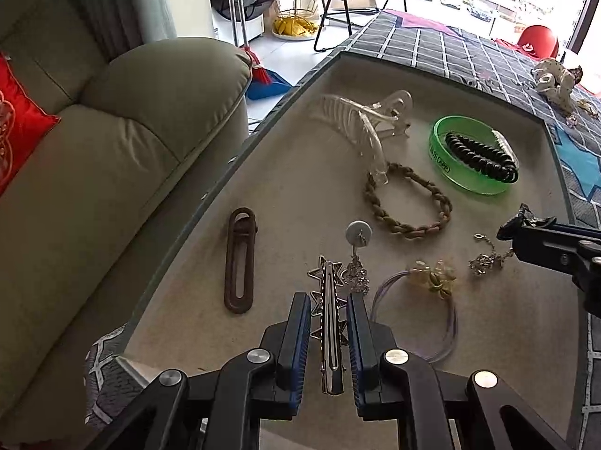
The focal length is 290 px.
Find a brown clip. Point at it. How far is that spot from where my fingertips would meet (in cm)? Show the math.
Where the fingertips would meet: at (328, 302), depth ~ 13.1 cm
Brown clip: at (240, 260), depth ~ 15.1 cm
Ahead = object depth - fingertip depth = 15.1 - 13.1 = 2.0 cm
Right of the fingertips ~ -4.8 cm
Down from the fingertips ~ -1.7 cm
Distance = sqrt(ahead**2 + right**2 + down**2) = sqrt(2.0**2 + (-4.8)**2 + (-1.7)**2) = 5.5 cm
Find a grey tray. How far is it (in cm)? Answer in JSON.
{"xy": [279, 169], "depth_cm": 18.7}
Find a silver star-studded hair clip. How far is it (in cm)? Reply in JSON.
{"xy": [327, 319], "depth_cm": 11.5}
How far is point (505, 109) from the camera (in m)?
0.218
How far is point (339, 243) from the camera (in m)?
0.160
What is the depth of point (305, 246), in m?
0.159
